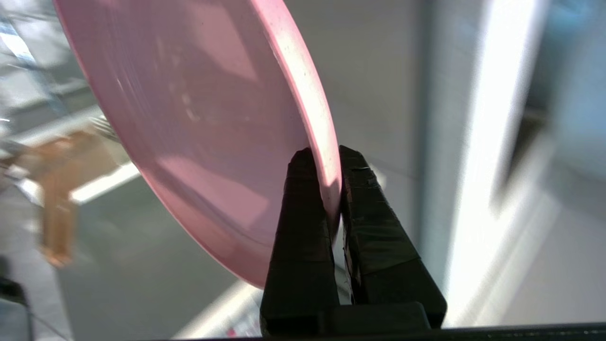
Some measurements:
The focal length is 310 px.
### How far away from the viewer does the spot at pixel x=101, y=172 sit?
305 millimeters from the camera.

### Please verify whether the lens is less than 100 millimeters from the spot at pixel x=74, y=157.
No

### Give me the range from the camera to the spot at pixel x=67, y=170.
It's 284 millimeters away.

